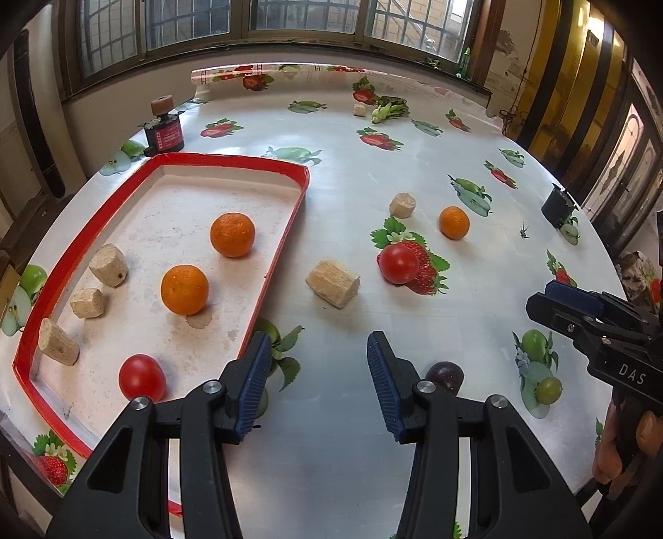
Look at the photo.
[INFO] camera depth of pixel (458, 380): 5.4 inches.
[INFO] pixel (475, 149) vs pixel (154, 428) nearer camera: Pixel (154, 428).
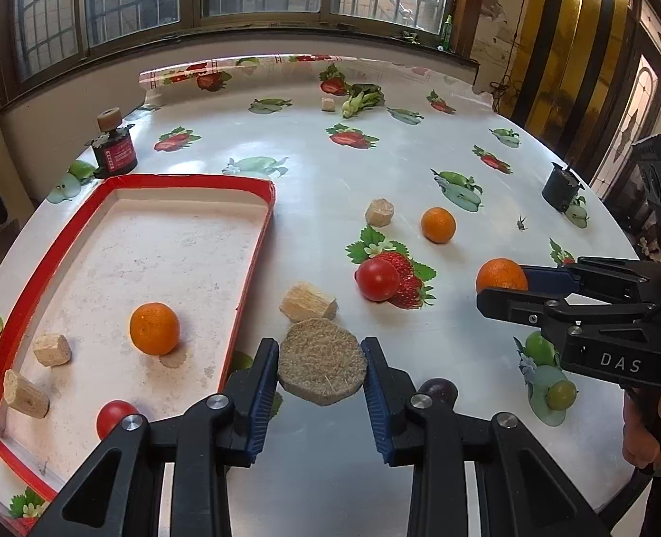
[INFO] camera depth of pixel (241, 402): 2.9 inches.
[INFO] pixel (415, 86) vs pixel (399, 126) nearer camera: Pixel (399, 126).
